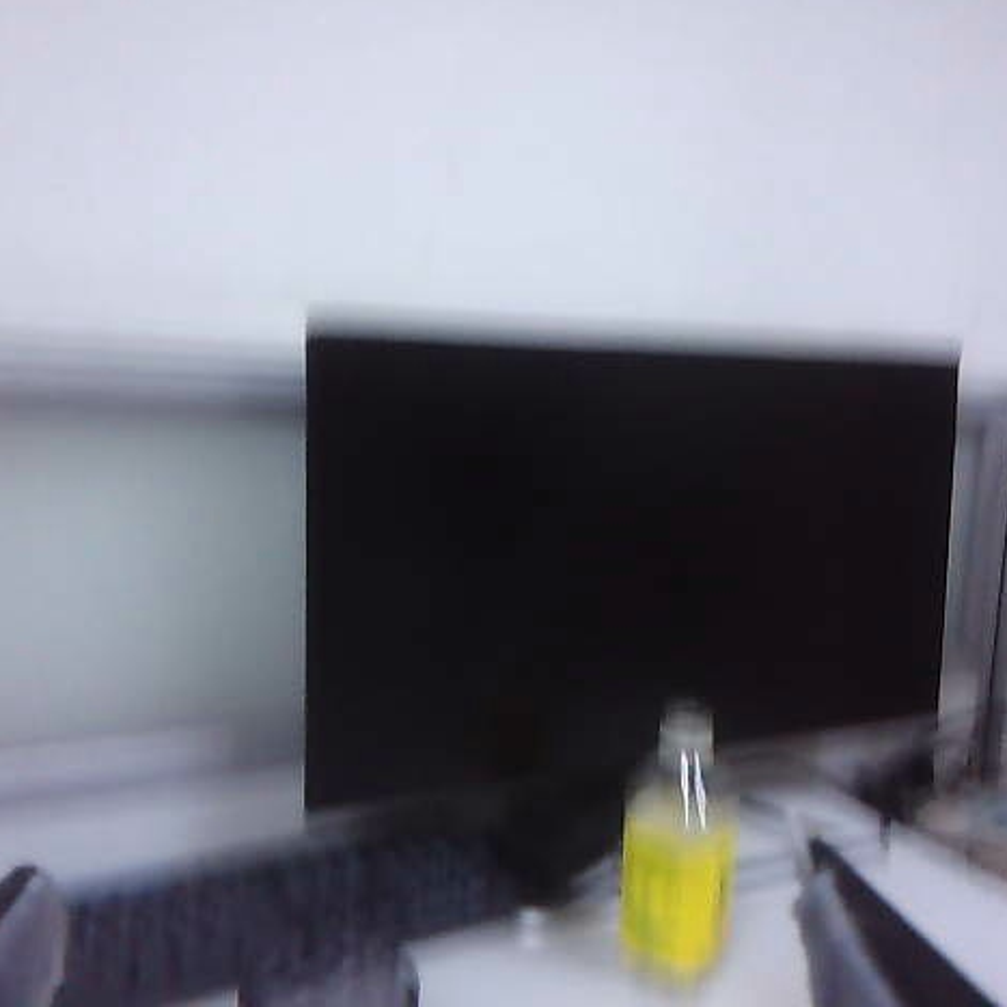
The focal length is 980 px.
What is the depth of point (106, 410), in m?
0.63
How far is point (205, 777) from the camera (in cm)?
67.4
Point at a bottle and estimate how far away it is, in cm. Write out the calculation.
Pixel: (678, 824)
Edges: (623, 839), (733, 844)
Size in pixels = √((733 − 623)² + (844 − 839)²) = 110 px
Real size ≈ 6.3 cm
Distance from the camera = focal length × real size ÷ size in pixels = 980 × 6.3 ÷ 110 = 56.1 cm
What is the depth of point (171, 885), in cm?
63.0
